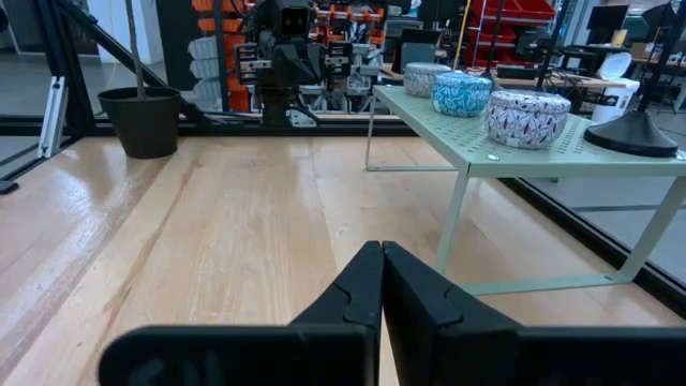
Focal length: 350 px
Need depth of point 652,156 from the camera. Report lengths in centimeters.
Close to 28.6 cm.

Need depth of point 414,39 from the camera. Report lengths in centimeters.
Close to 217.4 cm.

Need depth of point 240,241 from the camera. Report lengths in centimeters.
Close to 38.1 cm.

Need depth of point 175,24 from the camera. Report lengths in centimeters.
Close to 327.9 cm.

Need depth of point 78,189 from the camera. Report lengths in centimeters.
Close to 46.9 cm.

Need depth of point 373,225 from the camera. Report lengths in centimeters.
Close to 42.6 cm.

